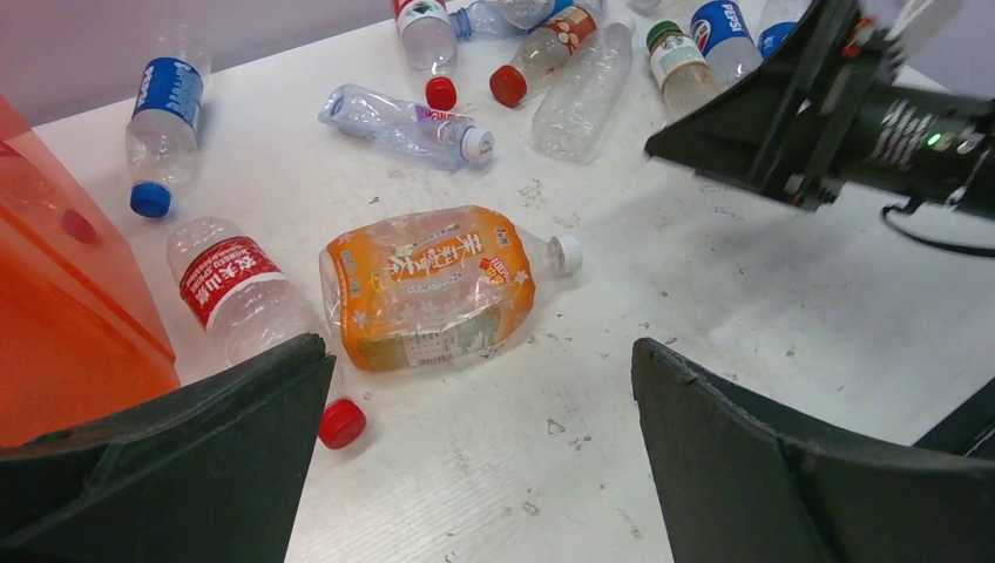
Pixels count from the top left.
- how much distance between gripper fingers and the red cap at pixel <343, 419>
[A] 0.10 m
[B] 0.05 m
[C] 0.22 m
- C
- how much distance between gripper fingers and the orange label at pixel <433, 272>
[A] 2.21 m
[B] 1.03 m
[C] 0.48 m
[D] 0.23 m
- D
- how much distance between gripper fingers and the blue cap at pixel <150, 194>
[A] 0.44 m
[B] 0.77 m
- A
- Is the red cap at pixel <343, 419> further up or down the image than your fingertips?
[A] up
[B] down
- B
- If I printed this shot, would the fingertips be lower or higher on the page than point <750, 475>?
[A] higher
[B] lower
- A
